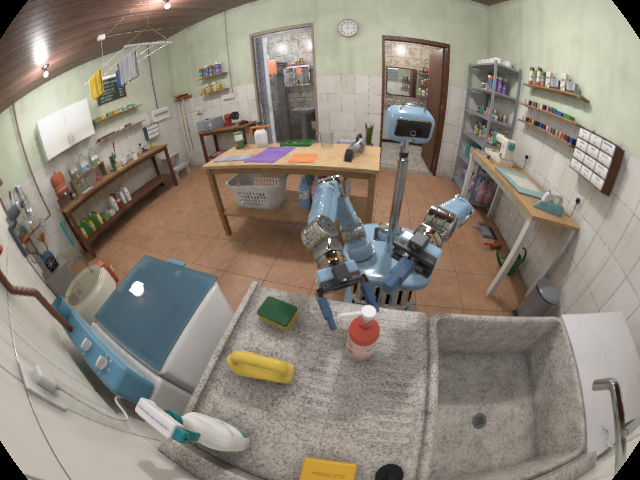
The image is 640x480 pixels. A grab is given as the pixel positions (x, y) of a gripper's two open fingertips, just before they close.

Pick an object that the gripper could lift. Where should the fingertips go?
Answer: [[245, 347], [259, 380]]

